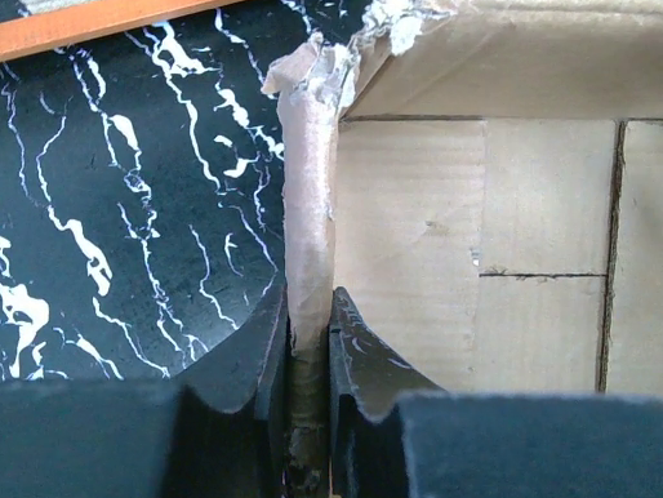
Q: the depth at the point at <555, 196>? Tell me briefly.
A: Depth: 29 centimeters.
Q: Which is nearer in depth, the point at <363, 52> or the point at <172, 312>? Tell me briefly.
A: The point at <363, 52> is in front.
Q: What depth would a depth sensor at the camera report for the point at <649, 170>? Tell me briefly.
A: Roughly 29 centimeters.
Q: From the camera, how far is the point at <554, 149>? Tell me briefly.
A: Around 28 centimeters.
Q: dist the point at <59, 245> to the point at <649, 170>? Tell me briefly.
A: It's about 36 centimeters.
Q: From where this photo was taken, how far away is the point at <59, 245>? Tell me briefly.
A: 31 centimeters from the camera.
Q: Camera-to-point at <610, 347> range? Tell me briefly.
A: That's 31 centimeters.
